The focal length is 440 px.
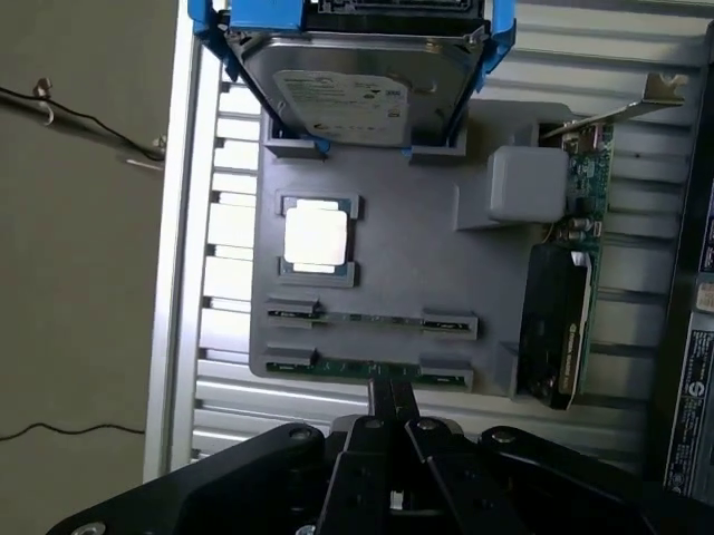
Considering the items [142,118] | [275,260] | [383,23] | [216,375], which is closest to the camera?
[383,23]

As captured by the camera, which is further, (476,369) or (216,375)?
(216,375)

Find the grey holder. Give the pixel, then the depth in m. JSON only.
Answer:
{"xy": [413, 268], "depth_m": 0.313}

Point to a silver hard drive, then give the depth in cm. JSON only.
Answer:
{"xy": [363, 95], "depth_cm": 21.2}

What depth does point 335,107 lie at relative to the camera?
0.231m

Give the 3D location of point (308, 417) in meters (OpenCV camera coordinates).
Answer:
(-0.036, 0.110, 0.332)

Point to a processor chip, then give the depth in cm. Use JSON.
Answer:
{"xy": [318, 236], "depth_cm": 30.3}

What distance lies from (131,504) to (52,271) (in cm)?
146.3

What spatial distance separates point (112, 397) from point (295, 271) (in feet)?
4.048

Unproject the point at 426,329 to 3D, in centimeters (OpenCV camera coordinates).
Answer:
(4.7, 3.8, 29.5)

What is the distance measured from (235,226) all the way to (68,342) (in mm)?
1239

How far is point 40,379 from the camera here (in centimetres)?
129.8

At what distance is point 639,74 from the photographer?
0.305m

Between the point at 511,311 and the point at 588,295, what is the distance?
0.254 ft

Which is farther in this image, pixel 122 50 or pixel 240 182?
pixel 122 50

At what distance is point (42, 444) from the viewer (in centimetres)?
131.3

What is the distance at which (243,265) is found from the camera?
0.328 metres

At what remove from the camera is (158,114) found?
3.969 feet

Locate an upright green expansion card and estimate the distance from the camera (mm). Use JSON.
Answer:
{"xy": [580, 223], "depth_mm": 240}

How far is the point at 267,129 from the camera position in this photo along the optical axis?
0.275m

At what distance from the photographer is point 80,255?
4.123 feet
